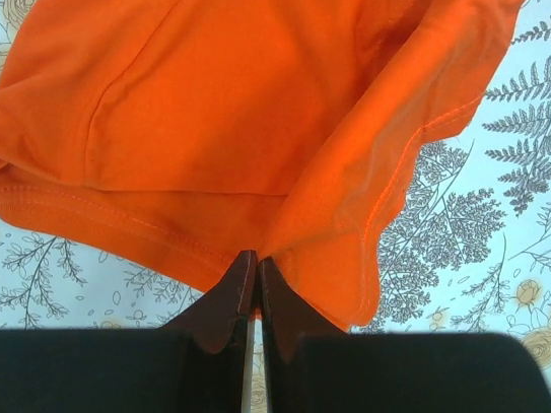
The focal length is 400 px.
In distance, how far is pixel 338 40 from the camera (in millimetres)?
215

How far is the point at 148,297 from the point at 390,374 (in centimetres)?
25.6

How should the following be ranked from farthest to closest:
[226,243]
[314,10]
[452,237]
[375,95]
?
[452,237]
[226,243]
[314,10]
[375,95]

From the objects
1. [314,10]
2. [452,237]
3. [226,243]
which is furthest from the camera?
[452,237]

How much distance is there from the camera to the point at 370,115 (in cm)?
17.9

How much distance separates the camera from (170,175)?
230mm

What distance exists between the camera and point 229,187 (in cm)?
23.8

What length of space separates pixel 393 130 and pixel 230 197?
0.335 feet

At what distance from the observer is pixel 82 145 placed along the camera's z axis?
8.40 inches

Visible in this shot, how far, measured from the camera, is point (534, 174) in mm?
264

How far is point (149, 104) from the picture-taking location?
217mm

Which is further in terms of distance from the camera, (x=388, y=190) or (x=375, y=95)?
(x=388, y=190)

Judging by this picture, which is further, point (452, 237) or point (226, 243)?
point (452, 237)

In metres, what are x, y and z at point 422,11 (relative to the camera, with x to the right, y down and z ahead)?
(0.077, -0.102, 0.212)

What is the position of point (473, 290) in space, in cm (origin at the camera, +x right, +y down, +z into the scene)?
(14.2, 6.0, 28.9)

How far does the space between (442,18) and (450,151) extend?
9.1cm

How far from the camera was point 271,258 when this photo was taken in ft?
0.45

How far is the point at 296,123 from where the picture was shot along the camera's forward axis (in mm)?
229

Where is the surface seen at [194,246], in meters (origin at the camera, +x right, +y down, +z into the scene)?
(-0.051, 0.025, 0.249)

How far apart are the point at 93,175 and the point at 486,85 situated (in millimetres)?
225

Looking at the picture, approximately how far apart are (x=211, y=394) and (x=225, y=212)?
7.81 inches

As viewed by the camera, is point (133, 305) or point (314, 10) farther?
point (133, 305)

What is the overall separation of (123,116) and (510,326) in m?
0.31
